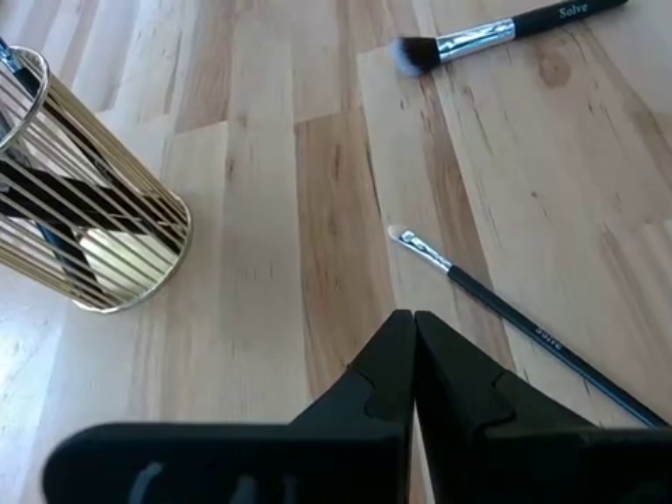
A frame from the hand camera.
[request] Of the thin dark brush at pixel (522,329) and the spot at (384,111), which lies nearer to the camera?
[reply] the thin dark brush at pixel (522,329)
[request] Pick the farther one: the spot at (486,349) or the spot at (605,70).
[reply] the spot at (605,70)
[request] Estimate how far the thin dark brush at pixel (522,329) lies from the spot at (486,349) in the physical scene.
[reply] 0.017 m
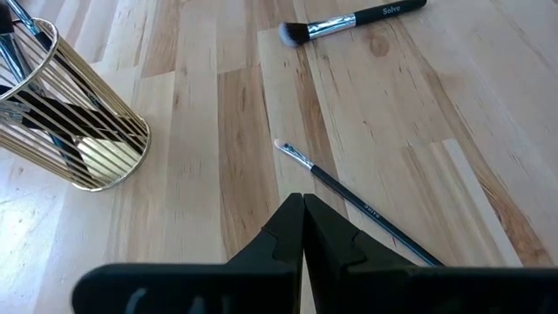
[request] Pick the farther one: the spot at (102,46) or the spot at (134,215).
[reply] the spot at (102,46)
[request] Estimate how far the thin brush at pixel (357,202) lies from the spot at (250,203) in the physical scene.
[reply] 0.073 m
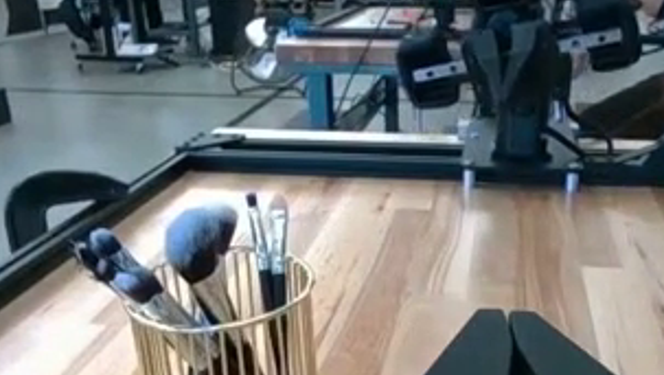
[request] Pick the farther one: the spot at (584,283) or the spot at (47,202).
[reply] the spot at (47,202)
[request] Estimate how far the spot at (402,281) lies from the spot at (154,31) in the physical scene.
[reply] 4.442 m
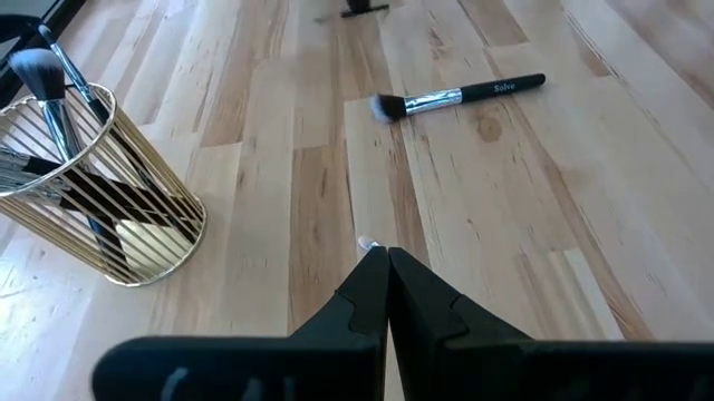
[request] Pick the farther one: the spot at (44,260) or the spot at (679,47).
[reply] the spot at (679,47)
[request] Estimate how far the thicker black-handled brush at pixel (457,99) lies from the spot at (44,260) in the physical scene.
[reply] 0.329 m
